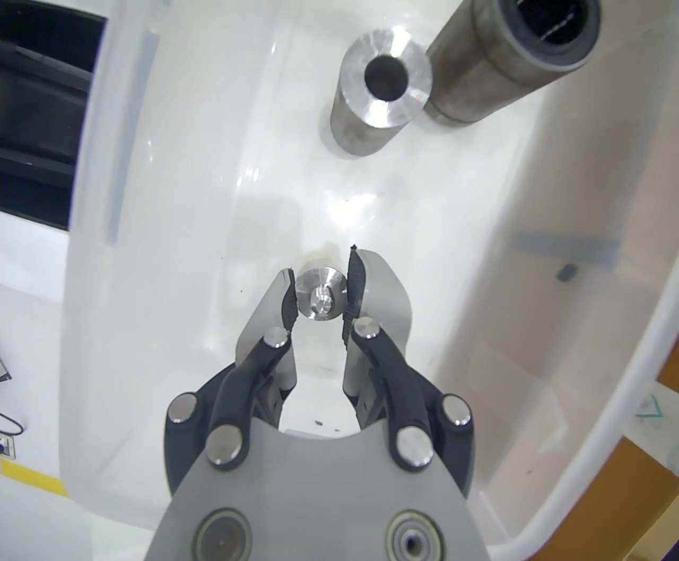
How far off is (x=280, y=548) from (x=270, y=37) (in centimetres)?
20.1

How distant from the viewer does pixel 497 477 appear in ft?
0.403

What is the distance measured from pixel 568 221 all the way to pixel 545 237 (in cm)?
1.4

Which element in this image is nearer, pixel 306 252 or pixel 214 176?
pixel 214 176

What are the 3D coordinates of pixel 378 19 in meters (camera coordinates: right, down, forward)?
(0.025, -0.144, 0.134)

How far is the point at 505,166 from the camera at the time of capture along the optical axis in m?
0.157

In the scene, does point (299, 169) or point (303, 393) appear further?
point (303, 393)

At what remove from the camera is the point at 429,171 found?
0.510 feet

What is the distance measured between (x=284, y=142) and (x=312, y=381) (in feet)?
0.523

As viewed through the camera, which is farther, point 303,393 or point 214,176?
point 303,393

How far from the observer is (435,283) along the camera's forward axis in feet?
0.565

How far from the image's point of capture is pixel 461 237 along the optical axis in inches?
6.53

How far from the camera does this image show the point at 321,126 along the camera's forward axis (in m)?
0.145

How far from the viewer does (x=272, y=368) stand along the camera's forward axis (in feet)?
0.263

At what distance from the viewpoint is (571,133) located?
0.130 meters

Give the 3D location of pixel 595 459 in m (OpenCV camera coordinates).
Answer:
(0.105, 0.074, 0.089)
